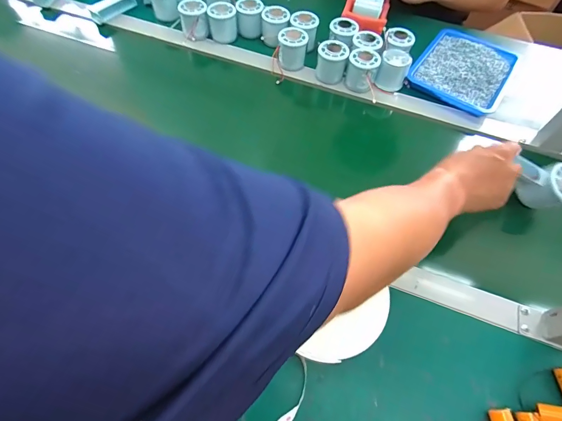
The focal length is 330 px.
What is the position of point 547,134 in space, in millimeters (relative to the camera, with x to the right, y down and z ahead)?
(465, -133, 564)

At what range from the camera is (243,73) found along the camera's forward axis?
98.0 cm

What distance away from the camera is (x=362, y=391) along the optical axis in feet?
1.250

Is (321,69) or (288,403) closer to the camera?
(288,403)

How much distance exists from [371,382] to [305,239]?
33.0 centimetres

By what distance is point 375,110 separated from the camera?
0.695m

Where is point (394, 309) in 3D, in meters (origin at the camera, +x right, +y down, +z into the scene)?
(0.148, 0.128, 0.424)

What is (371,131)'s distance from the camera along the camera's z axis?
3.817 feet

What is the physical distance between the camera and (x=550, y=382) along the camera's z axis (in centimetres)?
38.8

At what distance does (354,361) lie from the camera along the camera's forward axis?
0.396 meters

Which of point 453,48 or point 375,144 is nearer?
point 453,48

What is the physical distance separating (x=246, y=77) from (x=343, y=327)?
2.719ft

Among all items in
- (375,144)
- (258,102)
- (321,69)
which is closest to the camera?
(321,69)

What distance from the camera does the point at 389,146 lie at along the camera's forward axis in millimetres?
1159

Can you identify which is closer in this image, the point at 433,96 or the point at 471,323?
the point at 471,323

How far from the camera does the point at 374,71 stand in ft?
2.012

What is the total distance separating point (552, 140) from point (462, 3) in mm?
435

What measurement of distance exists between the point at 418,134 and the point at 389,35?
526 millimetres

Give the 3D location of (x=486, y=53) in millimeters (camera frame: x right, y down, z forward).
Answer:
(430, -330, 680)

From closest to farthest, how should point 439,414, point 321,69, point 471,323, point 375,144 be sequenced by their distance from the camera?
point 439,414 < point 471,323 < point 321,69 < point 375,144

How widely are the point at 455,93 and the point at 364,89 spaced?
0.604ft

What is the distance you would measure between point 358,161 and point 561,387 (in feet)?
3.041

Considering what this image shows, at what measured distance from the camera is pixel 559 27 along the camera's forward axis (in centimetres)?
141.5
